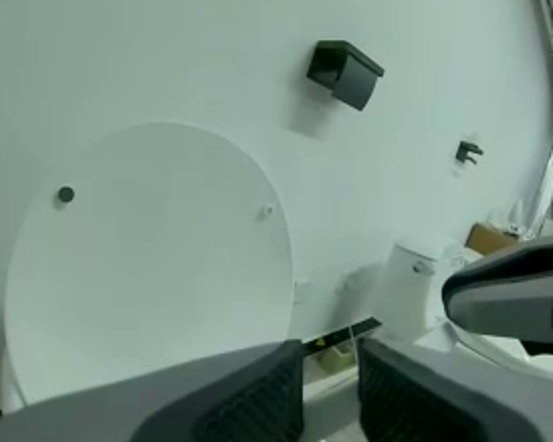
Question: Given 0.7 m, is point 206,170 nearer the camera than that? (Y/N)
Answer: Y

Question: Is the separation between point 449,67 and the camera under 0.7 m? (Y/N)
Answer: N

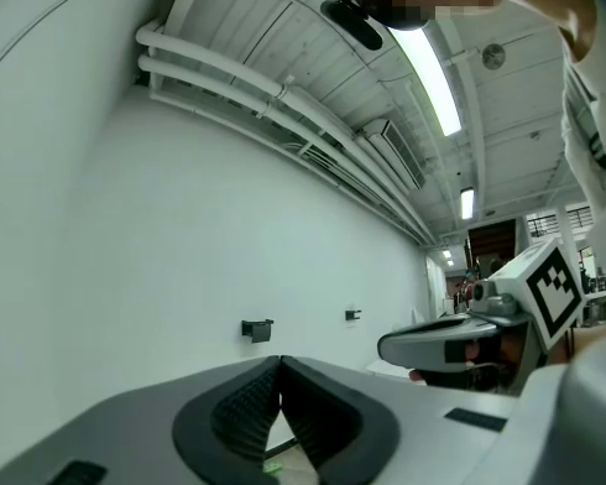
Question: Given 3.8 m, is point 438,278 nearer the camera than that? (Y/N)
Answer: N

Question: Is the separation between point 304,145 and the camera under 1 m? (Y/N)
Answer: N

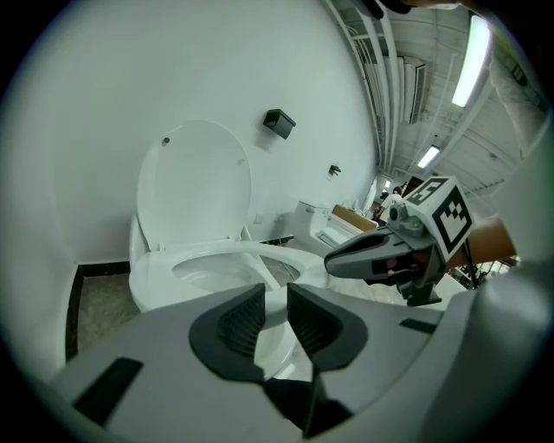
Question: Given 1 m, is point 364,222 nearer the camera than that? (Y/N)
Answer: N

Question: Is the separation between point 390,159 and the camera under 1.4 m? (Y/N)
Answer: N

